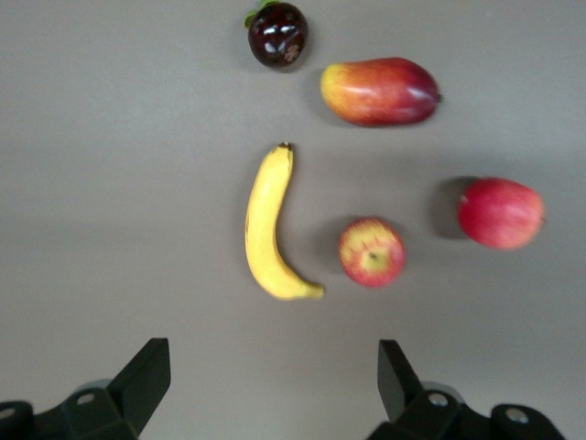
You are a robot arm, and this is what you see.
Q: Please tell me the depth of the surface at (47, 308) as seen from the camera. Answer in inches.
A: 19.0 in.
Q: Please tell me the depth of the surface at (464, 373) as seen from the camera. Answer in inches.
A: 18.8 in.
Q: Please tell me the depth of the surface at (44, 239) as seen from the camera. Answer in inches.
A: 18.0 in.
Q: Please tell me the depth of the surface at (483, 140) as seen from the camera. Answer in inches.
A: 15.8 in.
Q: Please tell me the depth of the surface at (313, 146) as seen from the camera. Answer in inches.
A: 16.3 in.
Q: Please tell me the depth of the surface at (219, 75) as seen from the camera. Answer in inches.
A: 15.7 in.
